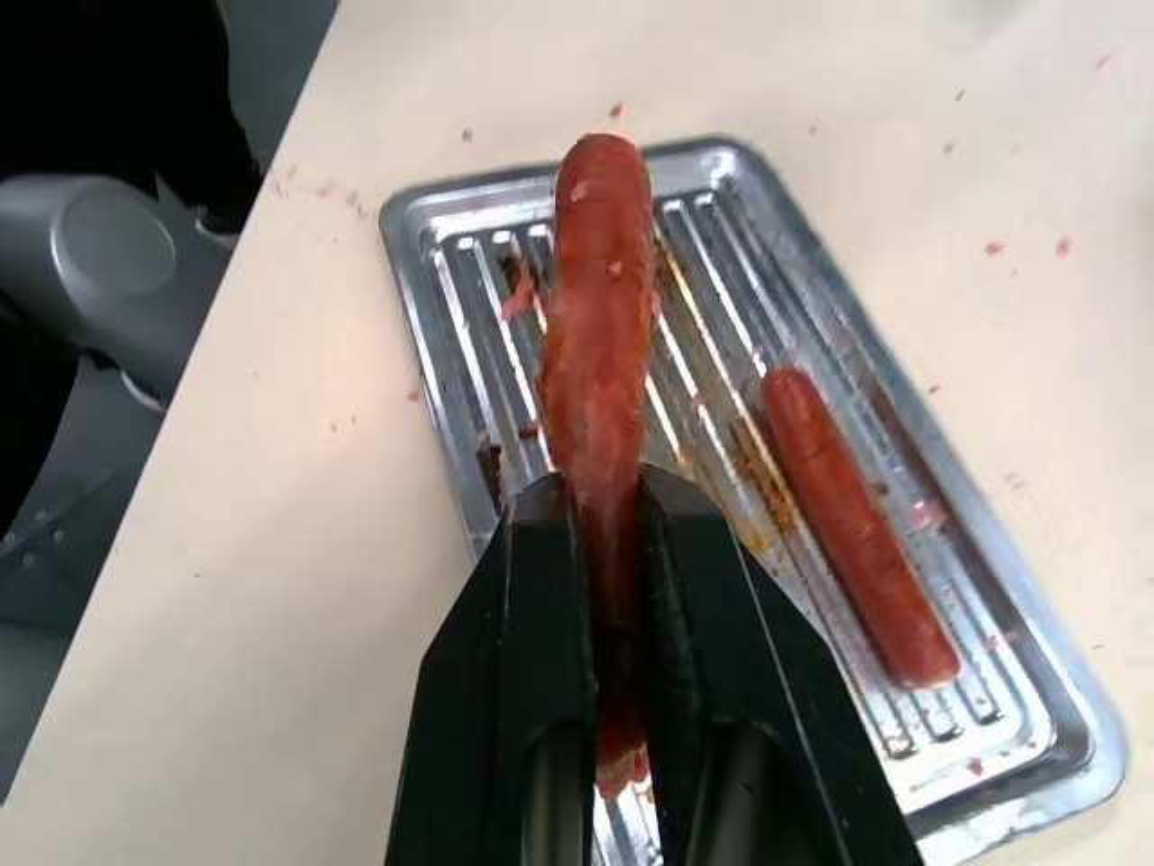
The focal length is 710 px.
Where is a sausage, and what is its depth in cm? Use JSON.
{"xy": [868, 560], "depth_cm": 17.9}
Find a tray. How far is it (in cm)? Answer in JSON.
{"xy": [1007, 749], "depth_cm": 16.9}
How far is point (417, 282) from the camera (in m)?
0.221
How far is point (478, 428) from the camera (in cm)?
20.1
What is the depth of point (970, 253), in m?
0.249
